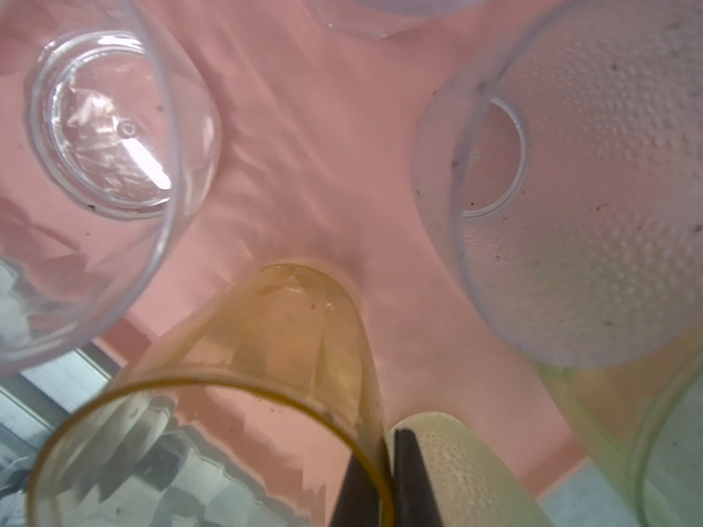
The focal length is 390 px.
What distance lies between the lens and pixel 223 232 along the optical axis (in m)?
0.146

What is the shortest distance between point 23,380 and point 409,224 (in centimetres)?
15.5

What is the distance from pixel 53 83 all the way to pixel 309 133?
7.9 centimetres

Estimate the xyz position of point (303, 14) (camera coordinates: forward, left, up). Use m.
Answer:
(0.126, 0.016, 0.079)

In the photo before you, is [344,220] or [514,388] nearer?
[344,220]

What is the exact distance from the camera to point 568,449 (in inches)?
7.57

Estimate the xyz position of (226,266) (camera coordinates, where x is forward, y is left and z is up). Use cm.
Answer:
(15.0, 4.6, 0.0)

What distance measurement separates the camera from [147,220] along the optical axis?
0.142 m

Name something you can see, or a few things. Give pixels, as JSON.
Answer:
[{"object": "amber glass", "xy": [220, 395]}]

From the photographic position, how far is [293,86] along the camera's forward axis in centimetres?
13.3

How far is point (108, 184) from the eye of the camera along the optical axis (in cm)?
13.7

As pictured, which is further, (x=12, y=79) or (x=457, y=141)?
(x=12, y=79)

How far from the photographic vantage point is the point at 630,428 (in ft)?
0.326

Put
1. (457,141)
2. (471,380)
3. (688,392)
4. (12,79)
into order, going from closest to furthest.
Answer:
(457,141) → (688,392) → (12,79) → (471,380)

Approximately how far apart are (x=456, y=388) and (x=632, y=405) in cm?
8.5

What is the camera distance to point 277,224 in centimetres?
14.7

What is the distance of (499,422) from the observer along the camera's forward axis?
7.36 inches
